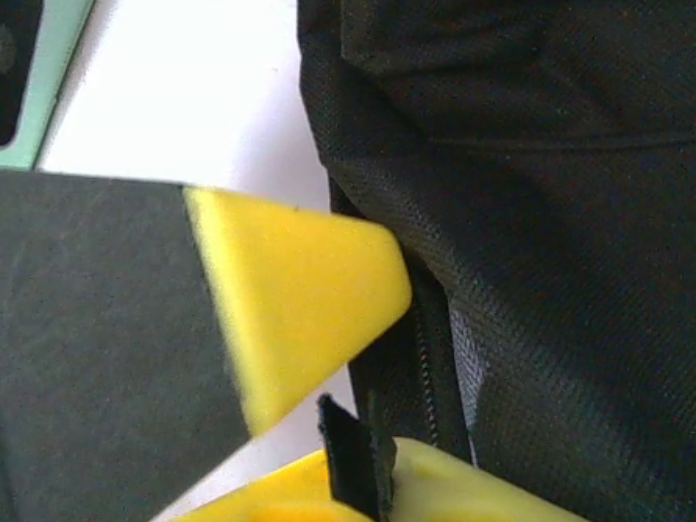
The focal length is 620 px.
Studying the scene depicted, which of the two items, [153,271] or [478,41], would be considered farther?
[478,41]

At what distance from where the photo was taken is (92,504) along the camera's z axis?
0.077 m

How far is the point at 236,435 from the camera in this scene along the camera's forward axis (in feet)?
0.262

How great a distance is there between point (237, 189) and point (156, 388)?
213 millimetres

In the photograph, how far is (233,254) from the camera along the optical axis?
0.081 meters

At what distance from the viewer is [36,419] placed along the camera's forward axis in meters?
0.077

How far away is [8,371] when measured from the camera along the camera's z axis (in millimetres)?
77

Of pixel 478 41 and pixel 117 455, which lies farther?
pixel 478 41

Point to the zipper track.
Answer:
[439, 379]

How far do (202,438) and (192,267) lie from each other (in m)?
0.022

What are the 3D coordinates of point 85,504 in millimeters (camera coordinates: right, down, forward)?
(-32, 30, 77)

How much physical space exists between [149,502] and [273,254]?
3.5cm

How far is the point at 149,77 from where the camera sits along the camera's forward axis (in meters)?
0.316

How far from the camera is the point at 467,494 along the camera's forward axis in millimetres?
73

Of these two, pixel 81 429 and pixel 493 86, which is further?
pixel 493 86

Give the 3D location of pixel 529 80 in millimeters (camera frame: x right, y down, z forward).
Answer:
(43, -43, 141)

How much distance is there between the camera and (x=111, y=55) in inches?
13.05

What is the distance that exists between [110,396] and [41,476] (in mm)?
12
